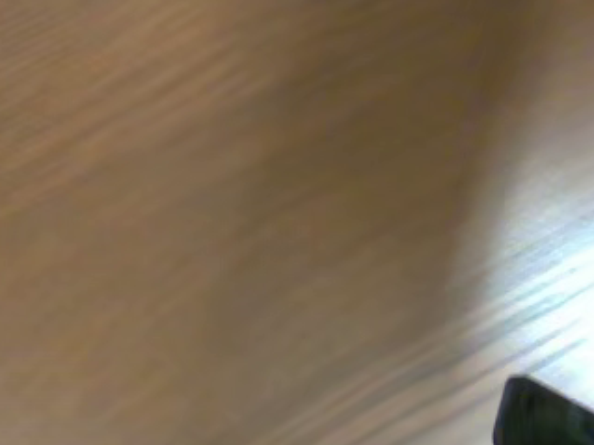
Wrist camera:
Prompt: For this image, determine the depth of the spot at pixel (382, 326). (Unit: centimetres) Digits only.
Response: 26.2

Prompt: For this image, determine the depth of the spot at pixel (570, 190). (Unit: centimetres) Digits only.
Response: 28.7

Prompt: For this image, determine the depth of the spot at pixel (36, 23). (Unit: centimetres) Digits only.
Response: 21.9

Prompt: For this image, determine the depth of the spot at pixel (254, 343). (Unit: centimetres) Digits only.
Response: 24.6

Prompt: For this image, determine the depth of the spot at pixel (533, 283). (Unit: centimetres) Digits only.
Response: 28.2

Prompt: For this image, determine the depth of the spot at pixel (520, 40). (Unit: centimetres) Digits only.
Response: 27.9

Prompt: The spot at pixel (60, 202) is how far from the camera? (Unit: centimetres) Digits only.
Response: 22.3

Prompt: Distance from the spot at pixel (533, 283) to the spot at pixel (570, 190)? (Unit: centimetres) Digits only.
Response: 4.5

